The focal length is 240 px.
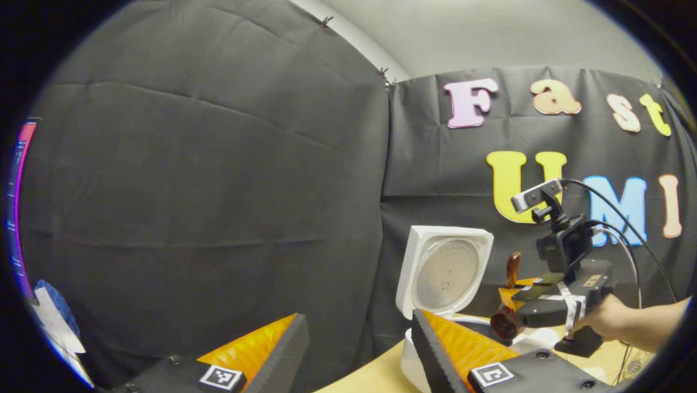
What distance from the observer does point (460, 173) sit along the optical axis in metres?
1.000

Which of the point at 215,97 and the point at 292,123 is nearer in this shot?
the point at 215,97

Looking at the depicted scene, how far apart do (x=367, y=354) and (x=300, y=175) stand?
119.4 centimetres

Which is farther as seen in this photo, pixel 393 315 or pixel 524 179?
pixel 393 315

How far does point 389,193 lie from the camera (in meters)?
1.225

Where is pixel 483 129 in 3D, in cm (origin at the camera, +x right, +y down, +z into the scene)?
(64.6, -38.1, 96.9)

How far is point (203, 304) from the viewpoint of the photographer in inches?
18.99

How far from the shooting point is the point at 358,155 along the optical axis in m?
1.121

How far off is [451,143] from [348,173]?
0.541 m

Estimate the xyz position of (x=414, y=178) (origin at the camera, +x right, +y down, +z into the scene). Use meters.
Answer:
(0.334, -0.107, 1.153)

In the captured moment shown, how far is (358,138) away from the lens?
1.122 metres

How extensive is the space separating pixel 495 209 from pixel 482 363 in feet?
3.183

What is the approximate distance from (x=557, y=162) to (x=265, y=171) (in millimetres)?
1123

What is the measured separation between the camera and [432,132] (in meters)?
1.159

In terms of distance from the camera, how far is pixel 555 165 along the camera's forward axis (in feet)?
2.276

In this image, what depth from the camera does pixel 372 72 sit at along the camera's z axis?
1.304 m

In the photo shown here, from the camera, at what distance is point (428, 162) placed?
112.8 cm

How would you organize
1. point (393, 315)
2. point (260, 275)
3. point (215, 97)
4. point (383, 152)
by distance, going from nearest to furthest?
point (215, 97), point (260, 275), point (393, 315), point (383, 152)

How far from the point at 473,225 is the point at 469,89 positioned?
0.851m

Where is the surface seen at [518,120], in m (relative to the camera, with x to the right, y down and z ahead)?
(0.789, -0.430, 0.849)

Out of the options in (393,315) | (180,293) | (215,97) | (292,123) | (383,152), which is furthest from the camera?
(383,152)

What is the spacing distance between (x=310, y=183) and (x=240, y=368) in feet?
2.621
